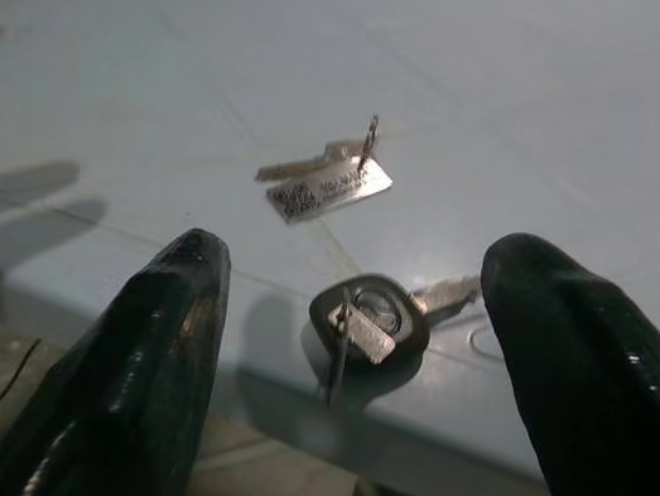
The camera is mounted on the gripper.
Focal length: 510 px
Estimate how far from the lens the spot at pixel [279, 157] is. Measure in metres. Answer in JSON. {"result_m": 0.219}
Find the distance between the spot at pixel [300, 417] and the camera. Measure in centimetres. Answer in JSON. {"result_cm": 15.3}
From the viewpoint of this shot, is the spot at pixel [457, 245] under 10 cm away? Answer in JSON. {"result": false}
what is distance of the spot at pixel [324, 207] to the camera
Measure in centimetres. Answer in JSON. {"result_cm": 20.0}
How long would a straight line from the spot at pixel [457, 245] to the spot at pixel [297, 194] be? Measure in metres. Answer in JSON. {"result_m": 0.065}
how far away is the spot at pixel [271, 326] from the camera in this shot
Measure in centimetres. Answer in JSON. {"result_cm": 16.1}
